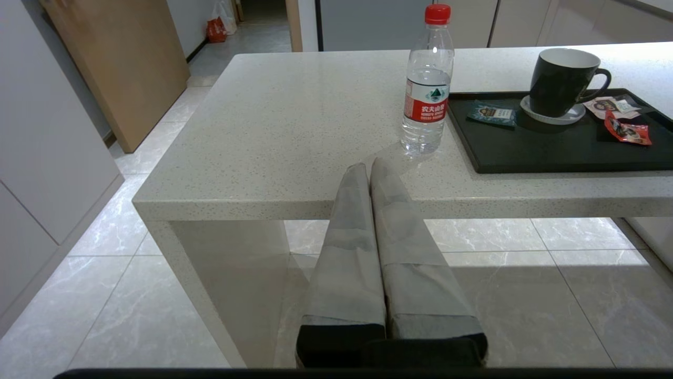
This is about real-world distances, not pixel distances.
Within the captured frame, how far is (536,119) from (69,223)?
1.84m

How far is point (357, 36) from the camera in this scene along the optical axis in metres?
2.01

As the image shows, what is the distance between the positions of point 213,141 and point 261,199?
189 millimetres

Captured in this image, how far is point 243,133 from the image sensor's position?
0.61 metres

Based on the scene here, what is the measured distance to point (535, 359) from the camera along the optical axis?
1.14 meters

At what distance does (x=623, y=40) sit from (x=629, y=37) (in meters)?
0.03

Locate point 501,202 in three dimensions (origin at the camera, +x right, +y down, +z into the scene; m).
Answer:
(0.223, 0.009, 0.471)

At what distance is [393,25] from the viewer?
1.97 meters

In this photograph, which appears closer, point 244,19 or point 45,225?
point 45,225

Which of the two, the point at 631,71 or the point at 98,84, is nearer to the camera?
the point at 631,71

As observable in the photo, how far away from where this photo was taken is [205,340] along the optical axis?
4.048ft

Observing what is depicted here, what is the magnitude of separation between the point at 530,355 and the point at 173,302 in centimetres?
131.8

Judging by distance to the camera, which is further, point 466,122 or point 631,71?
point 631,71

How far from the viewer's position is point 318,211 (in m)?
0.48

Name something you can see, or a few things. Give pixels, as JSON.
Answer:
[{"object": "clear water bottle", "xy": [428, 79]}]

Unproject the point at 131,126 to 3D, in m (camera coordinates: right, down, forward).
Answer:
(-1.311, -0.440, 2.159)

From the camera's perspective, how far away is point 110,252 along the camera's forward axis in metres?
1.53

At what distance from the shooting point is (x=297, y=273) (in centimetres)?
142.2
